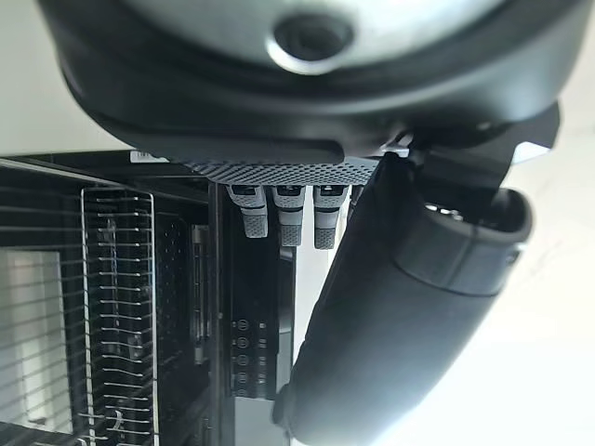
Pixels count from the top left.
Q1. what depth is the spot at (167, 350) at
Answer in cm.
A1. 42.0cm

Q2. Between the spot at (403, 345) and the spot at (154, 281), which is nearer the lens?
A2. the spot at (403, 345)

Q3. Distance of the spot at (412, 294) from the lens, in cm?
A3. 6.1cm

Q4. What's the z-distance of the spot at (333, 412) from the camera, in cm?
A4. 8.2cm

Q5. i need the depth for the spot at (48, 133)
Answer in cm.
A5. 41.1cm

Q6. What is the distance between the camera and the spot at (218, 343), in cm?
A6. 40.1cm

